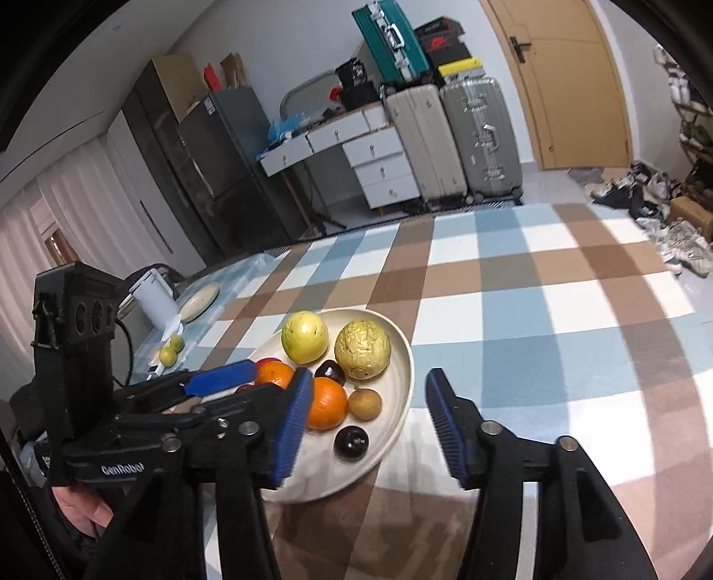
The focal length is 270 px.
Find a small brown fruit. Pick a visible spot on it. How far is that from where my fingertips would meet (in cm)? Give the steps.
Where the fingertips would meet: at (371, 384), depth ~ 12.9 cm
Small brown fruit: at (364, 403), depth ~ 18.7 cm
Forward = object depth - fingertip depth = 18.7 - 12.9 = 5.8 cm
Right of the fingertips ~ -0.4 cm
Down from the fingertips ~ 3.1 cm
Straight-line distance = sqrt(forward**2 + right**2 + down**2) = sqrt(5.8**2 + (-0.4)**2 + 3.1**2) = 6.6 cm
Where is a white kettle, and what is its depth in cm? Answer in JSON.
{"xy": [153, 296], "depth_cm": 84.1}
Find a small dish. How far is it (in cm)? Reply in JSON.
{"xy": [198, 301], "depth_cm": 84.5}
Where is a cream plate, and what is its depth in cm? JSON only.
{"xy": [396, 393], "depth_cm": 20.4}
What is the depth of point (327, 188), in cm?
209.2
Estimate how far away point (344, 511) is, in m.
0.148
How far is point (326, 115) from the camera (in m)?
1.508
